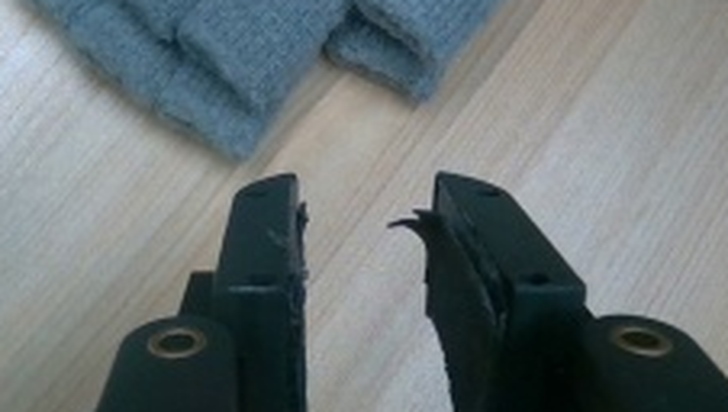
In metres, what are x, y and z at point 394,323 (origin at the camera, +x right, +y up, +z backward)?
(0.007, -0.028, -0.163)

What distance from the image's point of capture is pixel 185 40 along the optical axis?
0.505 feet

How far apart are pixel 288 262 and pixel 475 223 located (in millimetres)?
26

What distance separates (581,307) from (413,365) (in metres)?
0.088

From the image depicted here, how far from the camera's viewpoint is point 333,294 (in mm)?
161

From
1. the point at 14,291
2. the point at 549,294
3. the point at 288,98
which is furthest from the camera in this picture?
the point at 288,98

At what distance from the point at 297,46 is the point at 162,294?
0.063 metres

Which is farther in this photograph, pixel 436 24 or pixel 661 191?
pixel 661 191

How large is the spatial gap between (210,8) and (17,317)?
0.080 m

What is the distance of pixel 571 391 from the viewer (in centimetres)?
7.8

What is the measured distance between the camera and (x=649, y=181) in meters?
0.187

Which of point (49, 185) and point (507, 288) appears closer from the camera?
point (507, 288)

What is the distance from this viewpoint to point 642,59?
19.5 cm

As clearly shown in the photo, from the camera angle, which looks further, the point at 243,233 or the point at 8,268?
the point at 8,268

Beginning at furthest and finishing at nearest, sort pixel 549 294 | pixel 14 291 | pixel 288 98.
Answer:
pixel 288 98, pixel 14 291, pixel 549 294

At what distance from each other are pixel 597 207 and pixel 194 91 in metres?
0.104

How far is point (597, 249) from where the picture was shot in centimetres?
17.9

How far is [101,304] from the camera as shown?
149 millimetres

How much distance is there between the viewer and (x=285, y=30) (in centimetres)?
15.8

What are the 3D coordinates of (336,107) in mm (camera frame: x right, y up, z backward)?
(-7, 24, -172)

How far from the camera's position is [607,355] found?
0.241ft

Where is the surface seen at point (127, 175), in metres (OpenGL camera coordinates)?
(-0.054, 0.007, -0.157)
